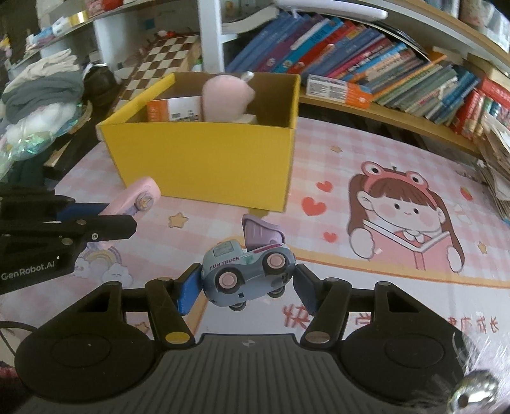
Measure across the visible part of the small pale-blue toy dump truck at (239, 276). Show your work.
Actual size: about 5.8 cm
Edge pixels: (213, 304), (283, 233)
Size in the image = sqrt((283 - 213)^2 + (304 - 233)^2) = 100 px
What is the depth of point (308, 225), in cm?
28.8
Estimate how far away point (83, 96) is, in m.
0.438
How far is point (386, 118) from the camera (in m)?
0.431
